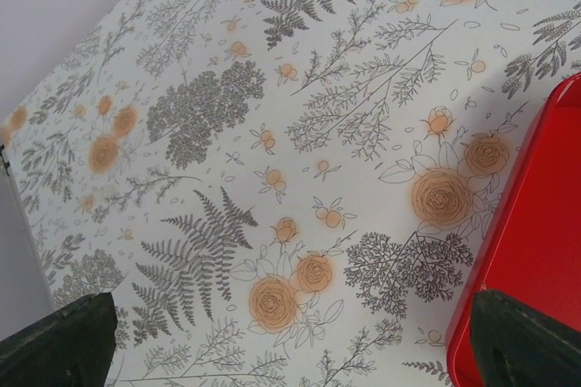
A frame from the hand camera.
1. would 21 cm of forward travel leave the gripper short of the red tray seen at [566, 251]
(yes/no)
no
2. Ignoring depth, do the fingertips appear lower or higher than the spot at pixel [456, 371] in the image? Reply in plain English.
The fingertips are higher in the image.
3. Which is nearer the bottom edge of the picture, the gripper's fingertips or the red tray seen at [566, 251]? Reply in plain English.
The gripper's fingertips are closer to the bottom edge than the red tray seen at [566, 251].
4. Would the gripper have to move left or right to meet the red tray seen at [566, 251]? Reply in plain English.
For alignment with the red tray seen at [566, 251], the direction of travel is right.
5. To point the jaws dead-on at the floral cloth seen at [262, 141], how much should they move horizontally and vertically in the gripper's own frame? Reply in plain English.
The alignment correction needed for the floral cloth seen at [262, 141] in the gripper frame is 23 mm left and 38 mm down.
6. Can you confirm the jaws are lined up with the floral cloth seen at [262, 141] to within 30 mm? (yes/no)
no
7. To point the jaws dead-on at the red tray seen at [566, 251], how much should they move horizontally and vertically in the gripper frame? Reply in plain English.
The in-plane displacement from the gripper axis to the red tray seen at [566, 251] amounts to 167 mm right and 64 mm down.
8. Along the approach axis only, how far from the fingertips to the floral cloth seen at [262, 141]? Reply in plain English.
Counting only the direction the gripper points, the floral cloth seen at [262, 141] is ahead of the jaw tips by 232 mm.
